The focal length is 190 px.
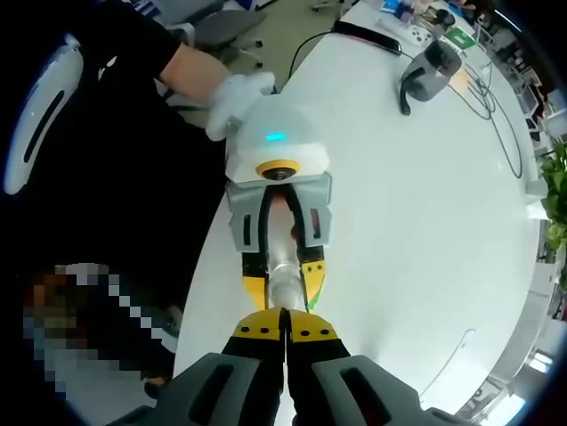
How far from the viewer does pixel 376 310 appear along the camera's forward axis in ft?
0.72

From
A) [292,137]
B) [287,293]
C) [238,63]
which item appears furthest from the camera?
[238,63]

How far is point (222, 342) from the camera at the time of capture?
0.733 feet

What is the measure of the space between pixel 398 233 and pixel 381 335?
0.528ft

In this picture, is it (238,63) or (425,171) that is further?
(238,63)

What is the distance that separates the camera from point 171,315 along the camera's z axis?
27.2 cm

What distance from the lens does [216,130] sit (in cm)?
11.1

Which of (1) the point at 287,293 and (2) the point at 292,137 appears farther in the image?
(1) the point at 287,293

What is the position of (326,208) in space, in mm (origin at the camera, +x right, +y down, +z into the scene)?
(38, -4, 164)

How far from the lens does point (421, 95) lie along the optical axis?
0.23 m

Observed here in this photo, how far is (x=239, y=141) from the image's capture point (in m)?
0.10

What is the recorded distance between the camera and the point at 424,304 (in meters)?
0.22

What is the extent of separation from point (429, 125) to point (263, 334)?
15.16 inches

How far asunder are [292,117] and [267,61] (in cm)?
151.5

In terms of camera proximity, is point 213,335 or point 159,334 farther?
point 159,334

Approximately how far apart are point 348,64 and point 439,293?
1.424 feet

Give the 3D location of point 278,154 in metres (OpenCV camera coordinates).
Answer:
(-0.003, -0.032, 0.101)

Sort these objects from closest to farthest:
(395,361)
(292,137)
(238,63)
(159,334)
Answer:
(292,137)
(395,361)
(159,334)
(238,63)

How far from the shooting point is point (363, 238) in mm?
228

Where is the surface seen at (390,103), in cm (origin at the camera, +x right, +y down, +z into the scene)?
(17.6, -18.6, 24.2)

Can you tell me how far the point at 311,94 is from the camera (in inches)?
9.62

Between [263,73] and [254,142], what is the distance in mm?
63

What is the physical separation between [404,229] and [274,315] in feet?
0.73
